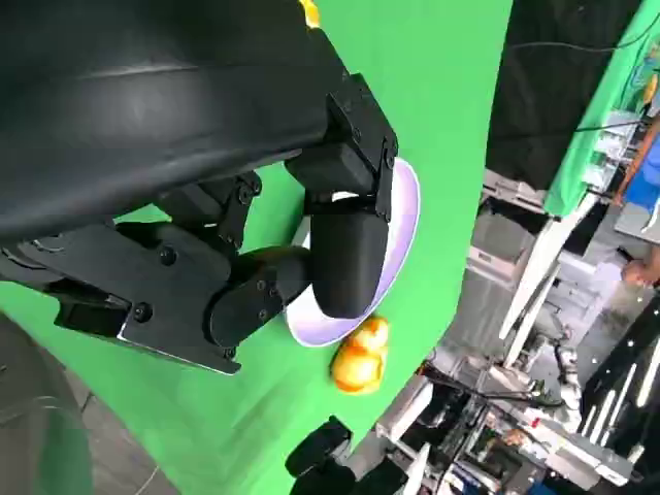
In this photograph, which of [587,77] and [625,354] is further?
[625,354]

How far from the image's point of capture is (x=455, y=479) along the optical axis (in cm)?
277.6

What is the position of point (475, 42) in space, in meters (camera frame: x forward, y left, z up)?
(0.443, -0.154, 0.228)

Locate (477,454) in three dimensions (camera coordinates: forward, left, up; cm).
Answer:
(279.7, -98.9, -143.0)

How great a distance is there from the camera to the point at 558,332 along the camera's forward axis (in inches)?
129.22

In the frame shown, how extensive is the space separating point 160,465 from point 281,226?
218mm

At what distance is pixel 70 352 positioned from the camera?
22.5cm

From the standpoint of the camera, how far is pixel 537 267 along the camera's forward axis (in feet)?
4.697

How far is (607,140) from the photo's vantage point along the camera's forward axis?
37.25 inches

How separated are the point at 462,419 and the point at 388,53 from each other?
300.9cm

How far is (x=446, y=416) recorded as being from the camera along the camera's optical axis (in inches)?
116.01

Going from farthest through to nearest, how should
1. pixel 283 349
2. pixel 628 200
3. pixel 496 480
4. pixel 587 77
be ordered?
pixel 496 480
pixel 628 200
pixel 587 77
pixel 283 349

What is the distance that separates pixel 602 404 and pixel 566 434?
222.3cm

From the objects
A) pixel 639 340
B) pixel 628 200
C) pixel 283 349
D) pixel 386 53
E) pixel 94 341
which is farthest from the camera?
pixel 639 340

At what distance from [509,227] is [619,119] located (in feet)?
7.709

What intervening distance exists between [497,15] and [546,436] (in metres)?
2.592

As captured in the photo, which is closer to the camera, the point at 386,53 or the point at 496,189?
the point at 386,53

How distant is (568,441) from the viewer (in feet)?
7.377

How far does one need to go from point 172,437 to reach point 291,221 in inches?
7.84

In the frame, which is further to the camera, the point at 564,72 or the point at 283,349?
the point at 564,72

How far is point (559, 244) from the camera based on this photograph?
5.067 feet

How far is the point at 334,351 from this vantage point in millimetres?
497

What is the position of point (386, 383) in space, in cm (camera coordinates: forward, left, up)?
(71.8, -9.0, -23.8)
